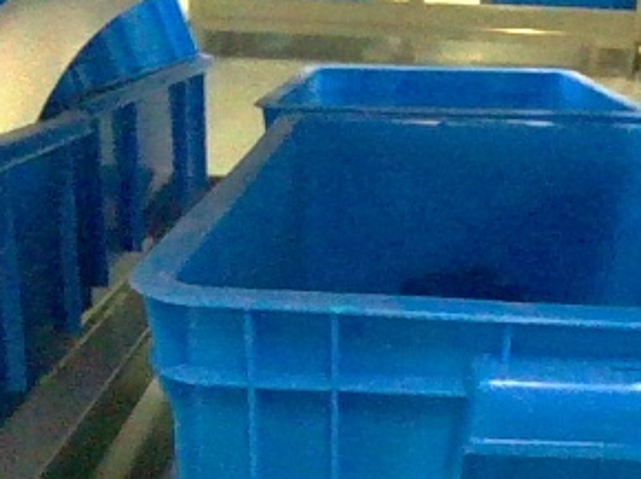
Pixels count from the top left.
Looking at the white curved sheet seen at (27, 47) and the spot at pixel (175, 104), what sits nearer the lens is the white curved sheet seen at (27, 47).
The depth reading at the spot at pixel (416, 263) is 67.9 cm.
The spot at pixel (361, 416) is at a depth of 27.5 cm.
